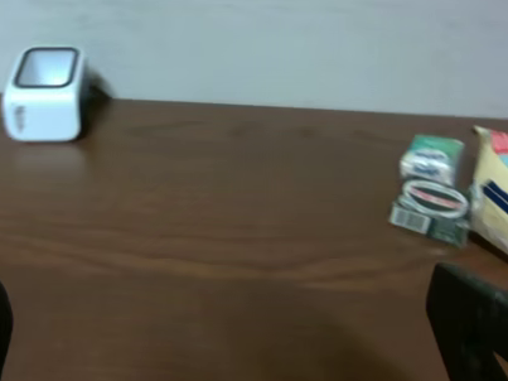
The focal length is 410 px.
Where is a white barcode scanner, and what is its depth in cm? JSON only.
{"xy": [43, 93], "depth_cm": 47.1}
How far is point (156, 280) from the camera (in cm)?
32.0
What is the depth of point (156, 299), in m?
0.305
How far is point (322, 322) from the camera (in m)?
0.291
